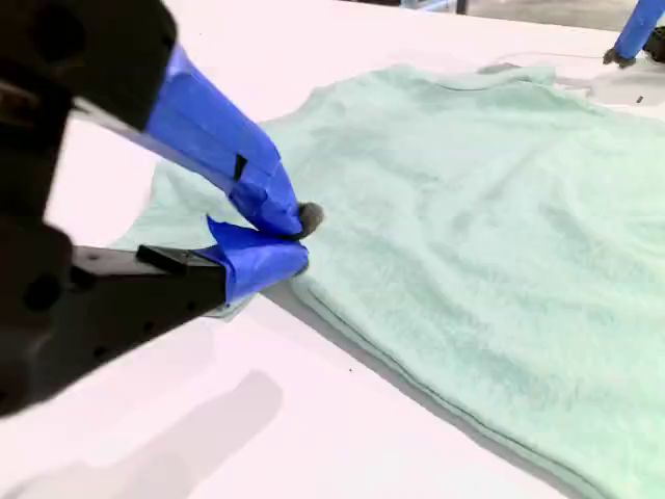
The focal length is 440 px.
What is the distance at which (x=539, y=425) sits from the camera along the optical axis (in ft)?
0.392

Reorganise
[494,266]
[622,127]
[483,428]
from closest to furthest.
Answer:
[483,428]
[494,266]
[622,127]

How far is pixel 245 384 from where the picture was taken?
0.134 metres

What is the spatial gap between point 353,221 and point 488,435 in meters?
0.103

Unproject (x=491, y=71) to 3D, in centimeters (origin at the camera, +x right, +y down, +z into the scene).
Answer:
(10.0, -13.7, 33.3)

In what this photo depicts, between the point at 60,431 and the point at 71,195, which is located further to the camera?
the point at 71,195

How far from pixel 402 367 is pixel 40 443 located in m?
0.101

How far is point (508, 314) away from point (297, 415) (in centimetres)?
7.5

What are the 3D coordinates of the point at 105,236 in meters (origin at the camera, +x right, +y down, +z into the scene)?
(-0.104, -0.002, 0.189)

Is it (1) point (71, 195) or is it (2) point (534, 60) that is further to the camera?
(2) point (534, 60)

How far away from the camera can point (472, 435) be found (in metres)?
0.121

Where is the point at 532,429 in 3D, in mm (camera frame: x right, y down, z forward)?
(46, 54, 119)

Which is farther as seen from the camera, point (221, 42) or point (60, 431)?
point (221, 42)

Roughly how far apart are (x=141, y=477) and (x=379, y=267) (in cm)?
9.8

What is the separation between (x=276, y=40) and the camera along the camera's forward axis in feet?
1.309

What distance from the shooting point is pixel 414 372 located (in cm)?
13.2

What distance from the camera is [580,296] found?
155 mm

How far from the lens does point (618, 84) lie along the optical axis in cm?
30.6

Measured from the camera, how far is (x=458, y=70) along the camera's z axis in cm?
33.7

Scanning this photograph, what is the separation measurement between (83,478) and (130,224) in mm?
112

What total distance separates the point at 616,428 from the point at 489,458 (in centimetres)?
3.4

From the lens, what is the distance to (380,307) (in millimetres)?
152

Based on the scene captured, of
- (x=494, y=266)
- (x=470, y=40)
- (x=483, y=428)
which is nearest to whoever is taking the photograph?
(x=483, y=428)
